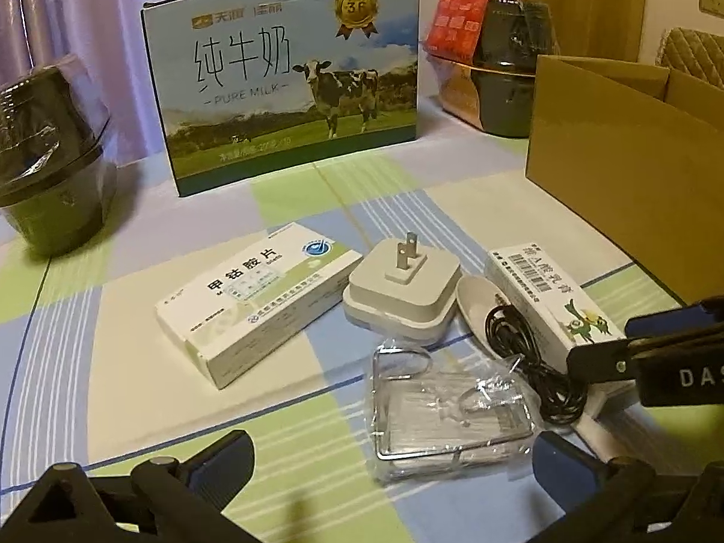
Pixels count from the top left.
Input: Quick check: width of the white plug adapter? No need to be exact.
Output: 64 mm.
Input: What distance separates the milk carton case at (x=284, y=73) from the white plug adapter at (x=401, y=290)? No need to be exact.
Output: 278 mm.
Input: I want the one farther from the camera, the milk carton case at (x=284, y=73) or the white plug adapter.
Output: The milk carton case.
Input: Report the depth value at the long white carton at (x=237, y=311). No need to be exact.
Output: 250 mm.
